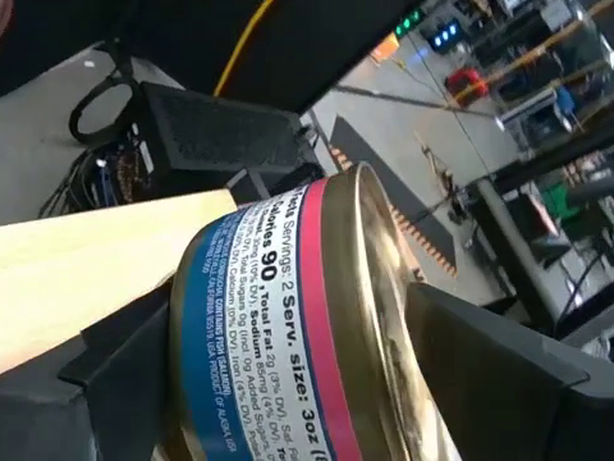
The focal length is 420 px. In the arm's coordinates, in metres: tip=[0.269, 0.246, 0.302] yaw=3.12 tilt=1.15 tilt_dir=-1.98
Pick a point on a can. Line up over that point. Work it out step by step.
Can: at (299, 388)
Going straight down, the gripper lands at: (76, 421)
Gap right in the image ≈ -0.012 m (measured parallel to the ground, though from here the point appears right of the landing spot)
Gap up in the image ≈ -0.027 m (measured parallel to the ground, though from here the point appears above the landing spot)
Image right, in the arm's axes = (cos(yaw), sin(yaw)) = (cos(3.12), sin(3.12)) = (-1.000, 0.022)
Image up, in the arm's axes = (-sin(yaw), cos(yaw)) = (-0.022, -1.000)
Move = gap right * image right + gap up * image up = -0.012 * (-1.000, 0.022) + (-0.027) * (-0.022, -1.000) = (0.013, 0.027) m
New position = tip + move = (0.269, 0.246) + (0.013, 0.027) = (0.282, 0.273) m
Length of the move = sqrt(0.013^2 + 0.027^2) = 0.030 m
Lined up to begin with (within 0.02 m)? 0.030 >= 0.02, so no
